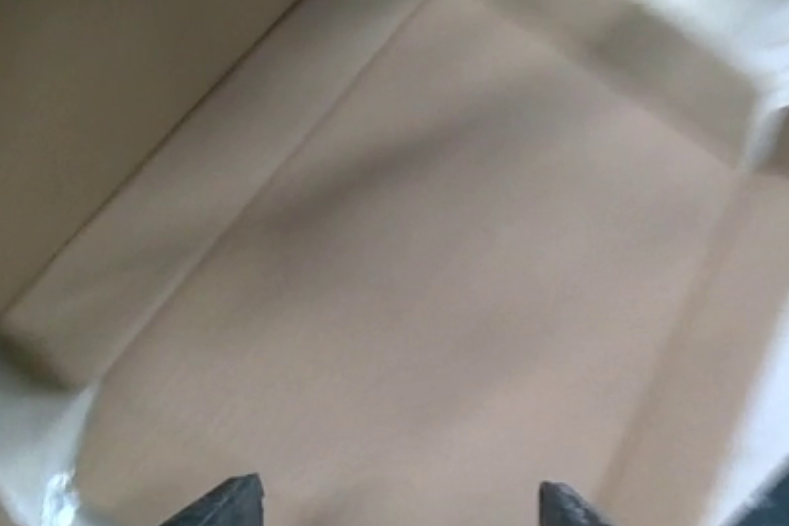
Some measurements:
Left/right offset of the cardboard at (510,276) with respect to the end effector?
31mm right
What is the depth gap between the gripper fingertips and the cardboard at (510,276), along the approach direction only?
about 108mm
